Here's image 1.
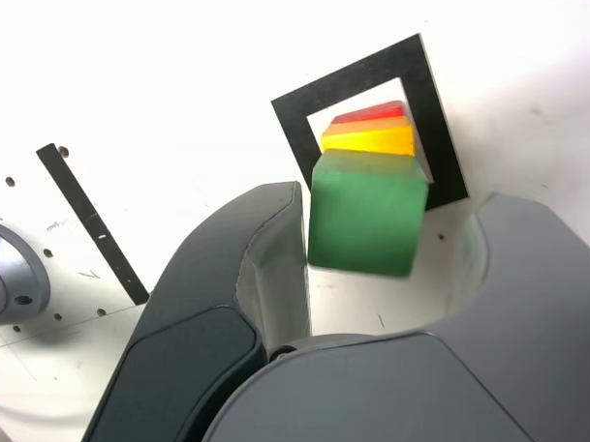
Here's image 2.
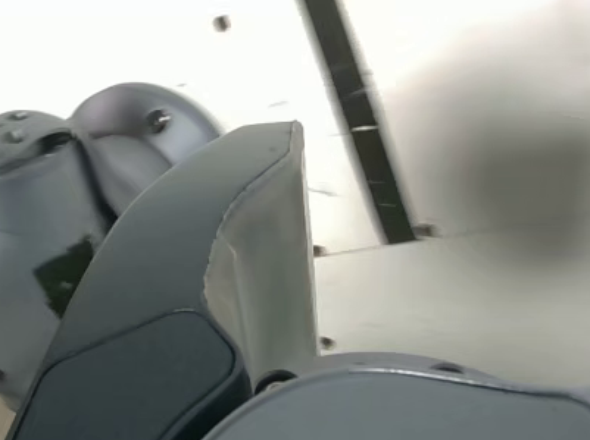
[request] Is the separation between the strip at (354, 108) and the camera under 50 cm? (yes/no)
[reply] yes
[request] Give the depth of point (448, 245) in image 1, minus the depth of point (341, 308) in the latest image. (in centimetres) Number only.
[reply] -8.6
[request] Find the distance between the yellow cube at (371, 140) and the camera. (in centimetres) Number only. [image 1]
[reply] 16.4
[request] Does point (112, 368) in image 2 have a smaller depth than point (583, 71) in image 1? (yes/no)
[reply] yes
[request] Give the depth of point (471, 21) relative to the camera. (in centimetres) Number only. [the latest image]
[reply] 24.8
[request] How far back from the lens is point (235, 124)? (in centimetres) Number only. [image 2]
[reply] 30.4
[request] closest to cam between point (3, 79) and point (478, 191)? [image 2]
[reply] point (478, 191)
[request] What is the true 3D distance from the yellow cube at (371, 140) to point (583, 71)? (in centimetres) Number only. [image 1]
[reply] 14.3
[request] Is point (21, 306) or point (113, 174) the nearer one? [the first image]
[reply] point (113, 174)
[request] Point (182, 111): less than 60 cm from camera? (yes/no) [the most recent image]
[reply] yes
